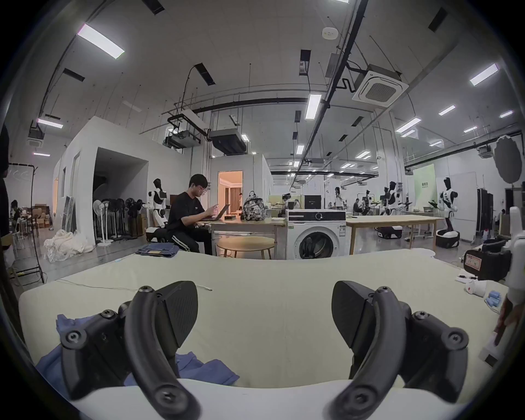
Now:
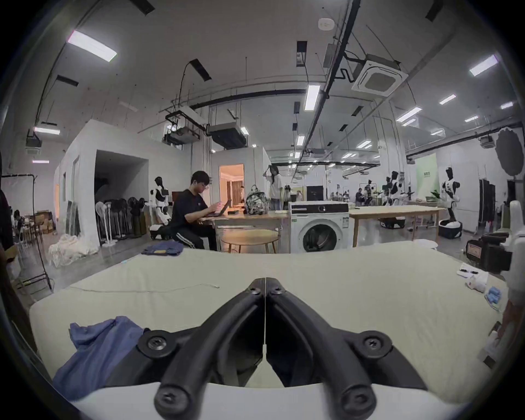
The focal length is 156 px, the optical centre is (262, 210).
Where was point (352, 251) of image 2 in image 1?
[348, 258]
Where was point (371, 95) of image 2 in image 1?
[371, 106]
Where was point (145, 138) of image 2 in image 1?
[147, 140]
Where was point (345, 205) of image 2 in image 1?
[343, 213]
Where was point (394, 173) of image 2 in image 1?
[392, 183]
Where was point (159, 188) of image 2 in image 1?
[157, 190]
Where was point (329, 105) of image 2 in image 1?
[330, 115]
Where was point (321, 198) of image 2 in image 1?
[318, 207]
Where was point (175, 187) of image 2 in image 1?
[173, 190]
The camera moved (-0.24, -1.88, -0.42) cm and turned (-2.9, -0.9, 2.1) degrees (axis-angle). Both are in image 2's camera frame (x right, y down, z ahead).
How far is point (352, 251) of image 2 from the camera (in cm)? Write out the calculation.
In image 1: (348, 258)
Lens distortion: too large to triangulate
Estimated depth ≈ 88.6 cm
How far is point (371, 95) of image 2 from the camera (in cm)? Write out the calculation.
In image 1: (371, 106)
Lens distortion: too large to triangulate
Estimated depth ≈ 437.8 cm
